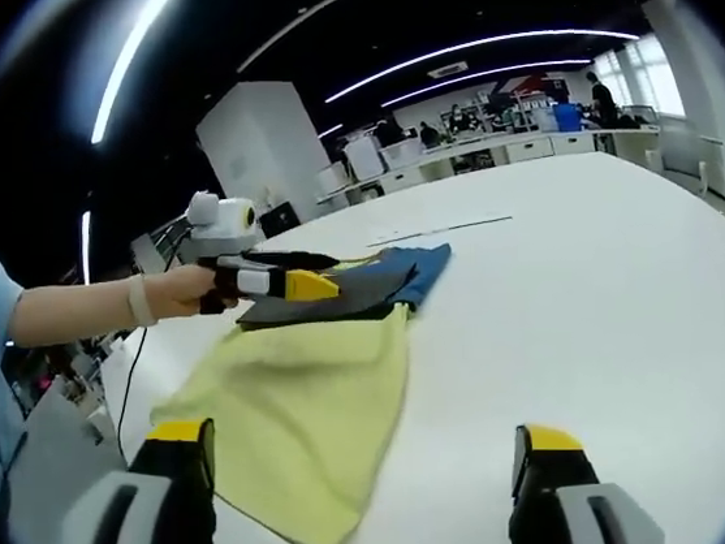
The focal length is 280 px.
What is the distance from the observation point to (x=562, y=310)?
187 mm

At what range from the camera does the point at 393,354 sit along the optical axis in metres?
0.23

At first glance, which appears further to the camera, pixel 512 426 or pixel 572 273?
pixel 572 273

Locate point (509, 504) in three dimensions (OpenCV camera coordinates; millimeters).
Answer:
(74, 112, 84)

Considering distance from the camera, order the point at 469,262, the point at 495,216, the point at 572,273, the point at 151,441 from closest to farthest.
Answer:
the point at 151,441, the point at 572,273, the point at 469,262, the point at 495,216

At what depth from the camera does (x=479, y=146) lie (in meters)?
2.17

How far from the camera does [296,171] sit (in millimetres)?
2862

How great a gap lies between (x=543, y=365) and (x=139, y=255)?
21.522ft

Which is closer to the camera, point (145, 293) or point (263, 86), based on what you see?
point (145, 293)

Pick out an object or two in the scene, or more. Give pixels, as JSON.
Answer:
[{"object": "white tabletop", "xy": [607, 315]}]

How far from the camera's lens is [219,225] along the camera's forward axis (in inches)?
10.41

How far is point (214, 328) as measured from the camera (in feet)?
1.68

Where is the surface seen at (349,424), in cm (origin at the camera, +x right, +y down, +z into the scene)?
(-0.9, 10.9, 17.4)

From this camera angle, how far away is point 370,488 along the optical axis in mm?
124

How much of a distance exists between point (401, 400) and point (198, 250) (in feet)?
0.82

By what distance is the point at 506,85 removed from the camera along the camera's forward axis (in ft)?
14.98

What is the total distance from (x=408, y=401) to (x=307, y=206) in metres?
2.95

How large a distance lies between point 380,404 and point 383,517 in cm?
8.7
